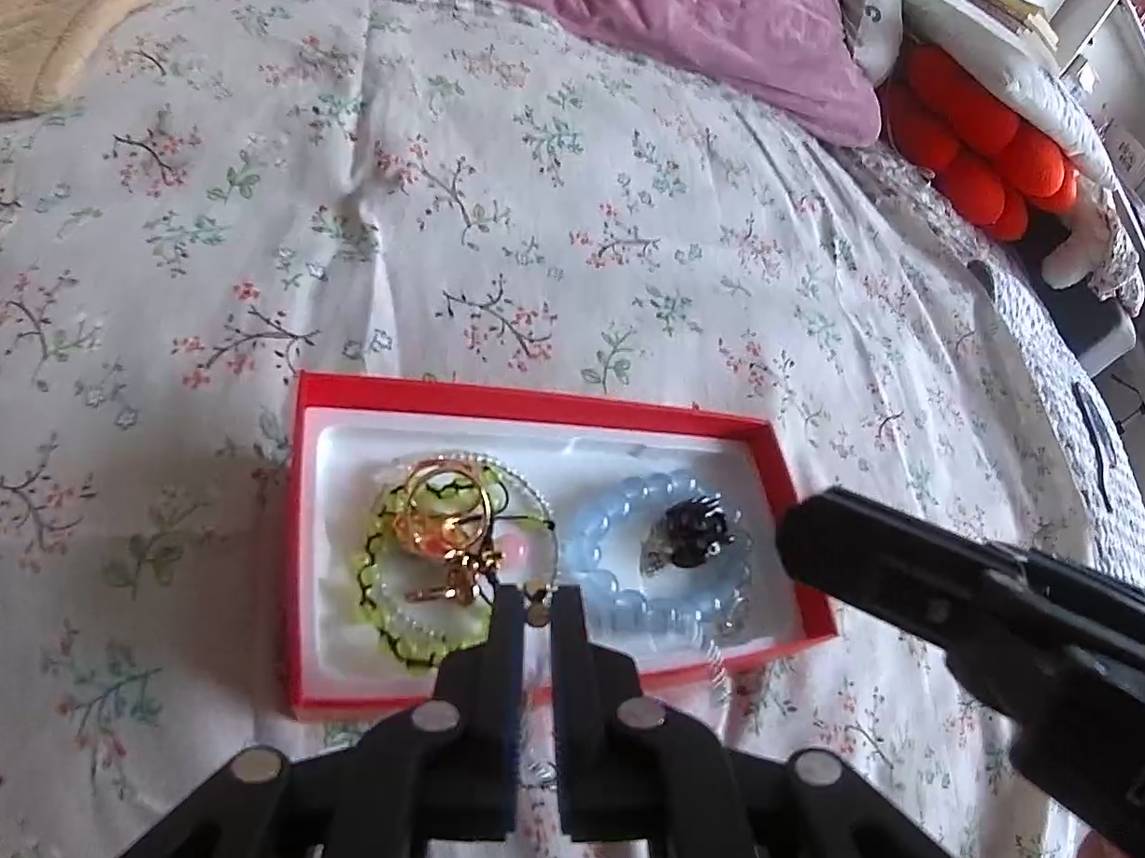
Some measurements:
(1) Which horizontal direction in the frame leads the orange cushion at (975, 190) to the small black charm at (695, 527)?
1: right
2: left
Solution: 2: left
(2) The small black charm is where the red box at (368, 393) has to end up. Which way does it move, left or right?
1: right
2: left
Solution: 1: right
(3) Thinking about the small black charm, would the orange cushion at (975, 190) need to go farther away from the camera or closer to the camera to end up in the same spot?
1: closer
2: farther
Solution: 1: closer
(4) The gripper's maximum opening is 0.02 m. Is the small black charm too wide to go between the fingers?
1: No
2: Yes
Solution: 2: Yes
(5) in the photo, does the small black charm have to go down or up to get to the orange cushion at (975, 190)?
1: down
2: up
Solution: 2: up
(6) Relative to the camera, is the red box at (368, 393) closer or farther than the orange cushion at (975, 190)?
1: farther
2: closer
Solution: 2: closer
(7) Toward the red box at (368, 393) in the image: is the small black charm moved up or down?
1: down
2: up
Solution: 2: up
